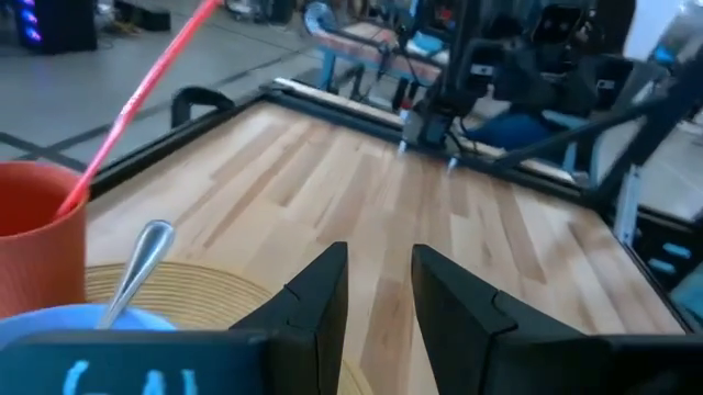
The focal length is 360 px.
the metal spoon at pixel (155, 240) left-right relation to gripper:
Left.
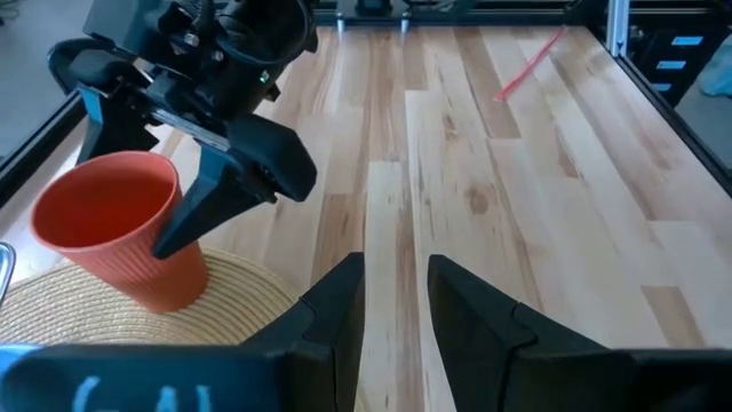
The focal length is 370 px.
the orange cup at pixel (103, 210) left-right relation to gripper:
Left.
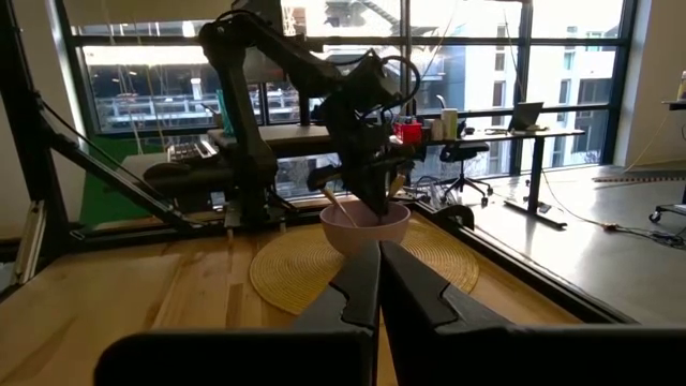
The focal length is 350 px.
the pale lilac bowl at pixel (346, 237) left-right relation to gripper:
Left.
